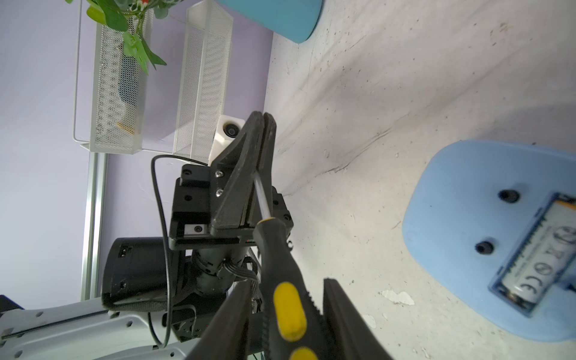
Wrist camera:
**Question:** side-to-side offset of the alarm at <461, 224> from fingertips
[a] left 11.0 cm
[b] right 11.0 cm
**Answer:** [b]

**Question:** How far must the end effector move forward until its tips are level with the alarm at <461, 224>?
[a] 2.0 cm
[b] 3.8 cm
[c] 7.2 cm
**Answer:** [b]

